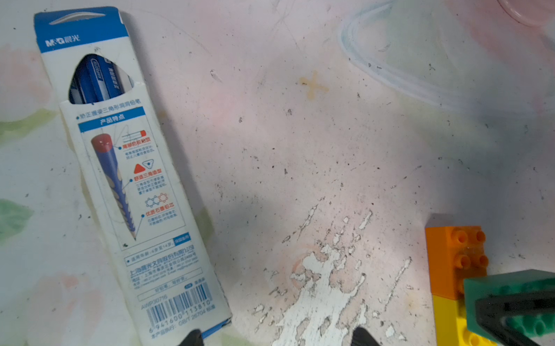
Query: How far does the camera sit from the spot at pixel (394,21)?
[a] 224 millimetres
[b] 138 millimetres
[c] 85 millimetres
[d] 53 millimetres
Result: [a] 224 millimetres
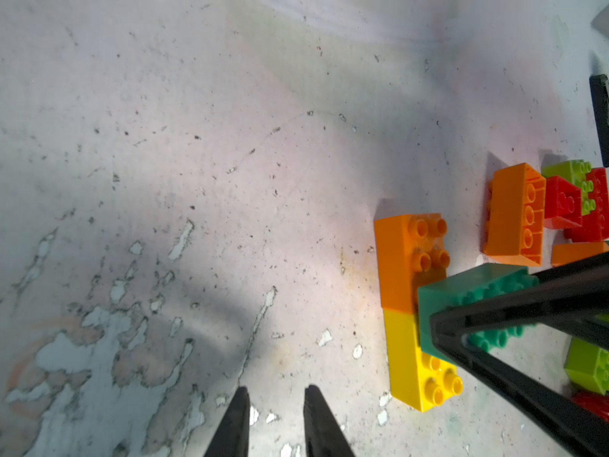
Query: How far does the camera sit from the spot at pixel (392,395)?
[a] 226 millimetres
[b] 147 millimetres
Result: [b] 147 millimetres
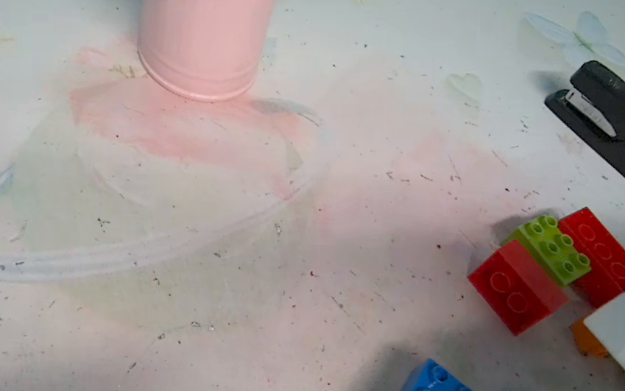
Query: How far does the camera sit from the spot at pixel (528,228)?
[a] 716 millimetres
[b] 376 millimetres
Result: [b] 376 millimetres
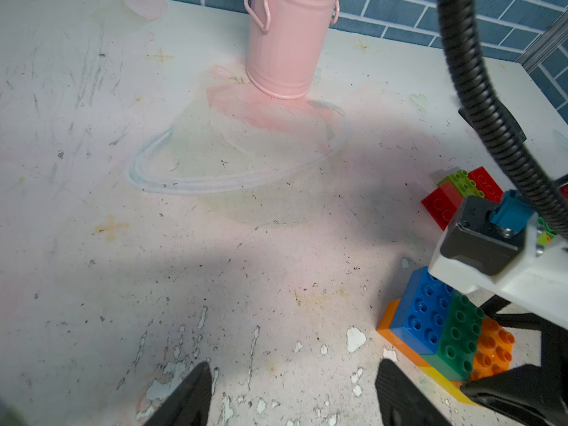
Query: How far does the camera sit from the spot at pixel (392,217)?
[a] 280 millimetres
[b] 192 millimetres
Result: [a] 280 millimetres
